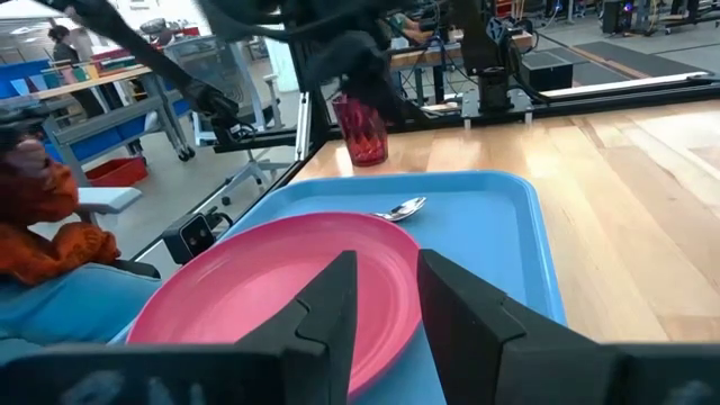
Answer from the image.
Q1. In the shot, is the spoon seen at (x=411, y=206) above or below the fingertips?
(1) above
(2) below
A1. 1

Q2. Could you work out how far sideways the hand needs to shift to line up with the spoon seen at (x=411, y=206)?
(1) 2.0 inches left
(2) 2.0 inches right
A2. 2

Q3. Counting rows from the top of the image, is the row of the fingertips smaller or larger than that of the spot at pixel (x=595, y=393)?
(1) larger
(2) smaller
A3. 2

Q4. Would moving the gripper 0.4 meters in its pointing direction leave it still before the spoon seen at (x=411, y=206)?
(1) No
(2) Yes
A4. 1

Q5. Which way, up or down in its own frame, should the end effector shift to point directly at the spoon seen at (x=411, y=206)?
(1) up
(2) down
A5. 2

